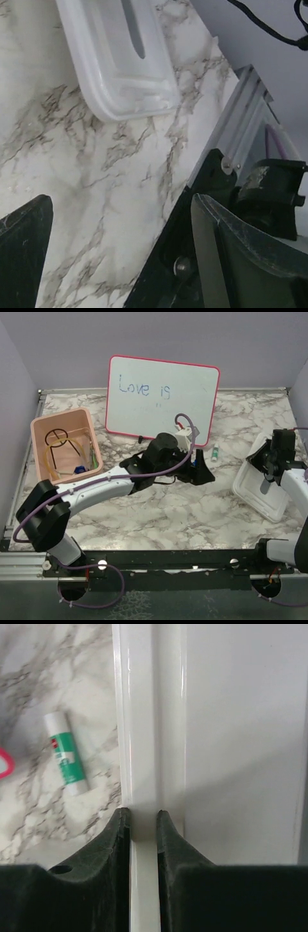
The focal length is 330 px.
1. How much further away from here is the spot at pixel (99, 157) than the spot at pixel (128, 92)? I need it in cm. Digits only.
5.9
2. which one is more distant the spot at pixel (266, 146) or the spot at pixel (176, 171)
spot at pixel (266, 146)
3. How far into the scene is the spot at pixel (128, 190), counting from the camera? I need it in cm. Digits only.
39.0
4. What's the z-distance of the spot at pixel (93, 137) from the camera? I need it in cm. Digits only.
36.8
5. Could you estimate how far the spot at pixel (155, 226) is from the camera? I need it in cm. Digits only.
41.2
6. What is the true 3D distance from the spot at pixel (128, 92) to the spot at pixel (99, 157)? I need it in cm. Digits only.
9.3
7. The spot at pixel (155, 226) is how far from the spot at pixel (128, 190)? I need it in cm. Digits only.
6.1
